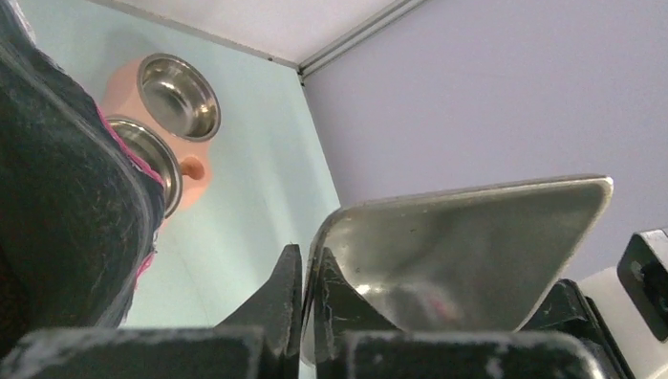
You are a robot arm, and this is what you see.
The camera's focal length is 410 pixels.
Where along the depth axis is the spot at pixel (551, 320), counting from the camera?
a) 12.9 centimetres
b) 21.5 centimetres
b
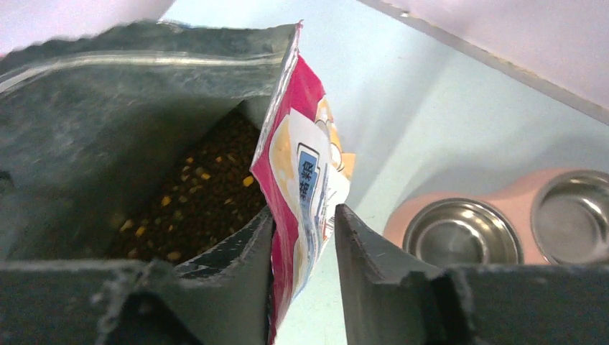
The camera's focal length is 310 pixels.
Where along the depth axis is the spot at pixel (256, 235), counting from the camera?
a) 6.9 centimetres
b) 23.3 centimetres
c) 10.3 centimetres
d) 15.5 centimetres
c
